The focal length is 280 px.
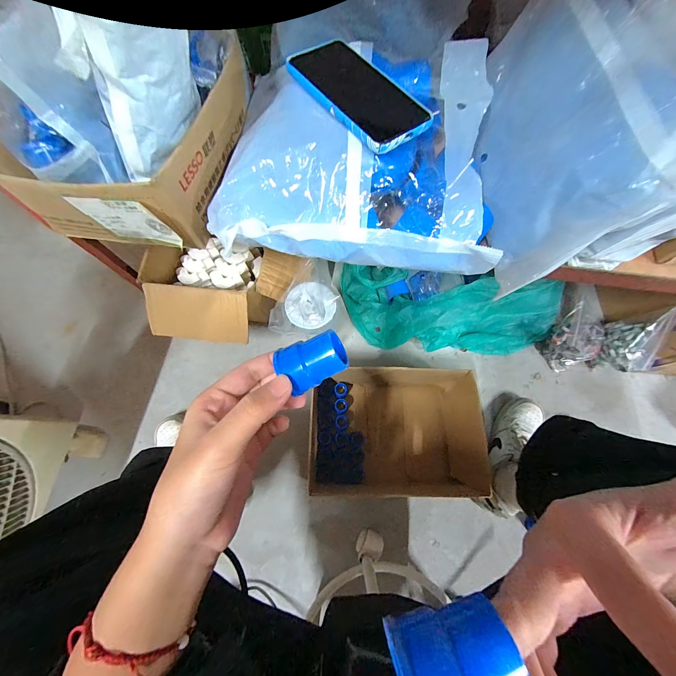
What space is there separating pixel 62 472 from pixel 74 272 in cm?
48.7

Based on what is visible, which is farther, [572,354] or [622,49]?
[572,354]

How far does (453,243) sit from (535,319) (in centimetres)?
46.9

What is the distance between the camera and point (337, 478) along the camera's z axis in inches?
21.91

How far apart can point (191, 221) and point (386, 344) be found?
463 millimetres

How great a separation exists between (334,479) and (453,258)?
0.46 metres

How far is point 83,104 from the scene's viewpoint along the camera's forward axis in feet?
0.90

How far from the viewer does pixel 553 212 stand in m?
0.28

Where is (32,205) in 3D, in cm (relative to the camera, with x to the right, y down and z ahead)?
(-33.0, -14.3, 30.7)

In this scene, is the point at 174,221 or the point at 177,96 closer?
the point at 177,96

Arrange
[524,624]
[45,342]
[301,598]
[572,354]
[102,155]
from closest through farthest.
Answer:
[524,624] < [102,155] < [301,598] < [572,354] < [45,342]

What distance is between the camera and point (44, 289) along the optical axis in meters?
0.71

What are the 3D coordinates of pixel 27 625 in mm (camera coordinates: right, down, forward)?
(-238, 220, 217)

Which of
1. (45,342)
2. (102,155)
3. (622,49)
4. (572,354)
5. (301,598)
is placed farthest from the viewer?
(45,342)

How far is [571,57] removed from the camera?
0.26 meters

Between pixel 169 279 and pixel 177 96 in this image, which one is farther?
pixel 169 279

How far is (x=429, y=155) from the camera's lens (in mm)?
296

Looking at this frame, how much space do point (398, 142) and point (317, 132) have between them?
0.08 m

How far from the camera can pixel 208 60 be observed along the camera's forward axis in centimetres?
30.5

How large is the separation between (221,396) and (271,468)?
1.531ft

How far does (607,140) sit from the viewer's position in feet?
0.77

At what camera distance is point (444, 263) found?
32.3 centimetres

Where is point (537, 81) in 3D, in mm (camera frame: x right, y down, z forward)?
(206, -265, 294)
